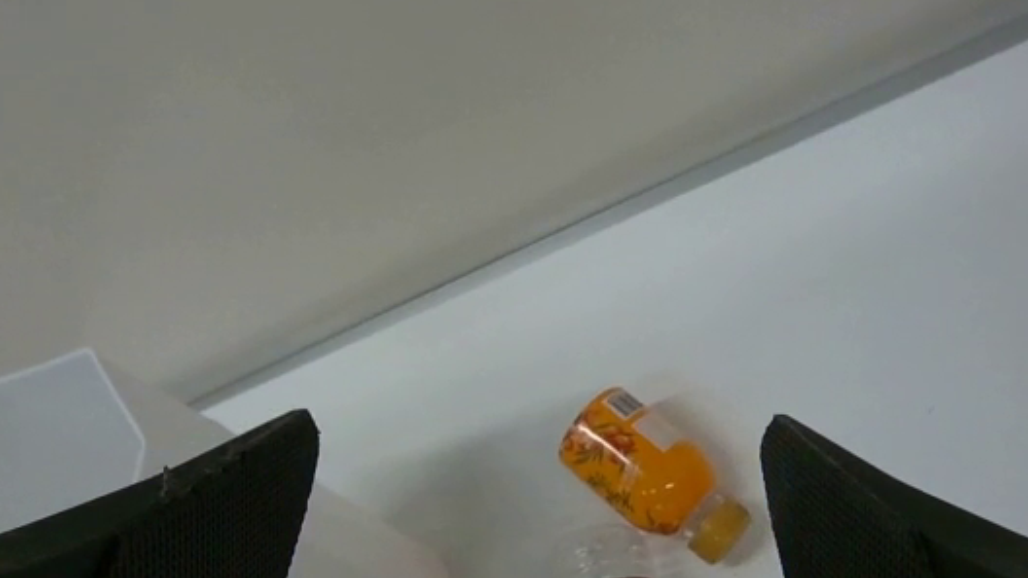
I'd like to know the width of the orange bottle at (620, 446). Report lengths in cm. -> 6.0 cm.
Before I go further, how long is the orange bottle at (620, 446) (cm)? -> 11.9 cm.
